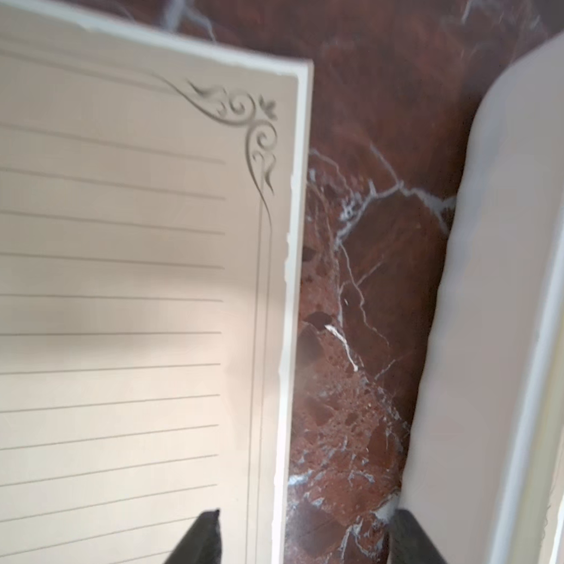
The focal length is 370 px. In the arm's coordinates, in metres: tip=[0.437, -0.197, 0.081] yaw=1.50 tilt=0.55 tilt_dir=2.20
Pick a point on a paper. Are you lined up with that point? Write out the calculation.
Paper: pixel (44, 182)
Where the gripper would land: (239, 433)
Error right in the picture ≈ -0.060 m
Error up in the picture ≈ 0.089 m
Picture right, in the arm's axes = (cos(yaw), sin(yaw)) = (cos(1.50), sin(1.50)) = (0.071, 0.997)
Picture up, in the arm's axes = (-sin(yaw), cos(yaw)) = (-0.997, 0.071)
Move = error right · picture right + error up · picture up = -0.060 · (0.071, 0.997) + 0.089 · (-0.997, 0.071) = (-0.093, -0.054) m
New position = tip + move = (0.437, -0.197) + (-0.093, -0.054) = (0.344, -0.251) m
Length of the move = √((-0.093)² + (-0.054)²) = 0.108 m
Lined up (within 0.02 m)? 0.108 ≥ 0.02, so no
